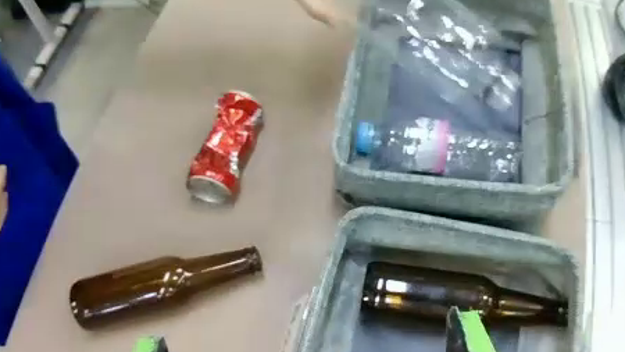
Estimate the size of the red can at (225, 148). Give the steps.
Real span ≈ 12.7 cm
Edges: (206, 200), (246, 93)
Span in the image = √((246 − 206)² + (200 − 93)²) = 114 px
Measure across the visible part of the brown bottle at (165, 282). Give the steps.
Real span ≈ 4.6 cm
Edges: (158, 257), (172, 303)
Span in the image = √((172 − 158)² + (303 − 257)²) = 48 px
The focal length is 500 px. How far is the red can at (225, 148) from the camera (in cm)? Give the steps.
Distance = focal length × real span ÷ span in the image = 500 × 12.7 ÷ 114 = 55.7 cm
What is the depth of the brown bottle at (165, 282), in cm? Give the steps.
Distance = focal length × real span ÷ span in the image = 500 × 4.6 ÷ 48 = 47.9 cm
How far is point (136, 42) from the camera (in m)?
2.107
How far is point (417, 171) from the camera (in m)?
0.500
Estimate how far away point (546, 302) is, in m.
0.411
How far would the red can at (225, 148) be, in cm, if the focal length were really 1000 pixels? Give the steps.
Distance = focal length × real span ÷ span in the image = 1000 × 12.7 ÷ 114 = 111.4 cm
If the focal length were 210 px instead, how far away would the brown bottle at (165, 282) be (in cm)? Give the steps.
Distance = focal length × real span ÷ span in the image = 210 × 4.6 ÷ 48 = 20.1 cm
